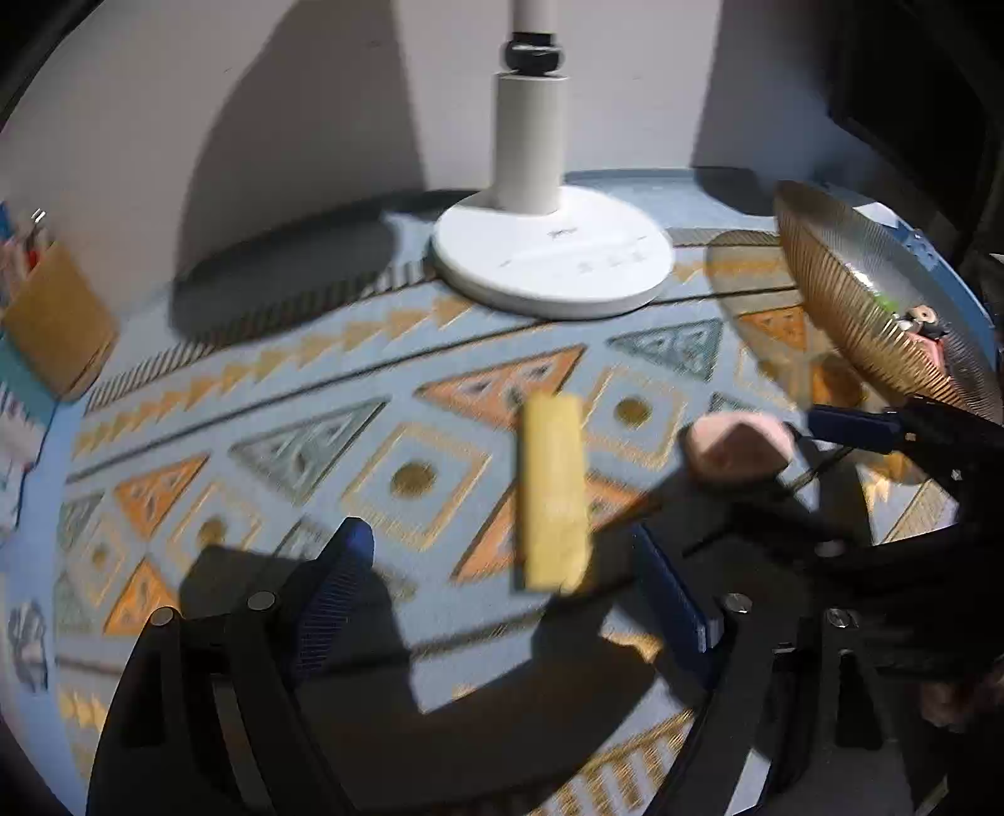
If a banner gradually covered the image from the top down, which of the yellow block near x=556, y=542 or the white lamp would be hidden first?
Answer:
the white lamp
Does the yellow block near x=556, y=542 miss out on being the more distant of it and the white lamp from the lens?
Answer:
yes
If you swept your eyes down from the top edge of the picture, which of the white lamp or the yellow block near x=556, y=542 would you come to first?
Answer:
the white lamp
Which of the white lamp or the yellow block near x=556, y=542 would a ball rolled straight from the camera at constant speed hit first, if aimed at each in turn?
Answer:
the yellow block
